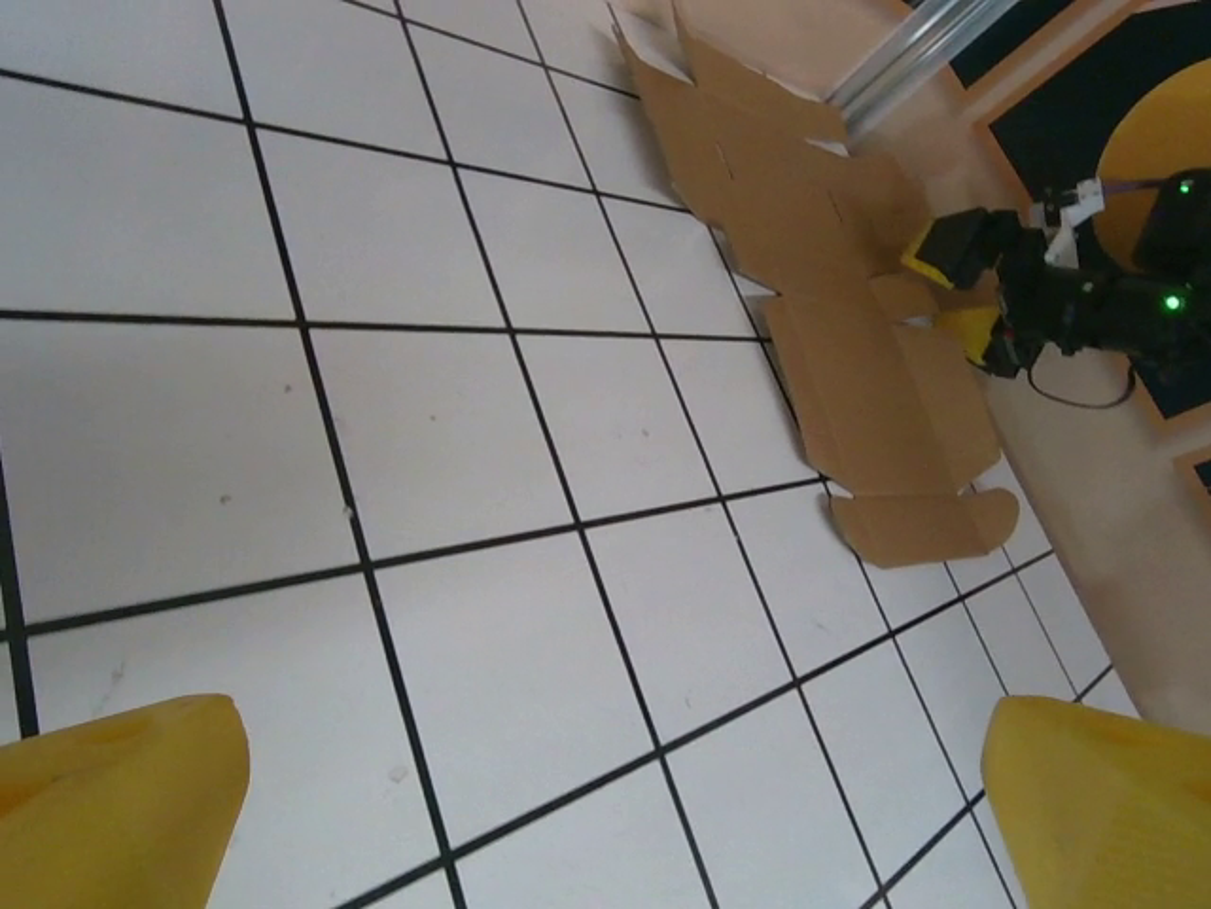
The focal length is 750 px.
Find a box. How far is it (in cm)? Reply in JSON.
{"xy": [818, 222], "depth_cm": 62.5}
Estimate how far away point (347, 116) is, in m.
0.353
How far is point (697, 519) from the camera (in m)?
0.381
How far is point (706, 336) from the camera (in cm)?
45.6
